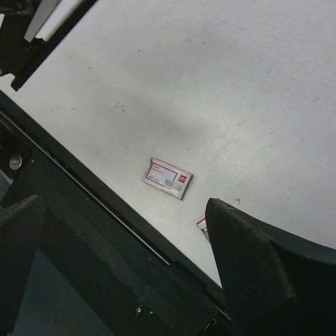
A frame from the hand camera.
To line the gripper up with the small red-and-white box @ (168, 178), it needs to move 6.0 centimeters right.
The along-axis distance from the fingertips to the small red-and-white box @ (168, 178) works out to 16.8 centimeters.
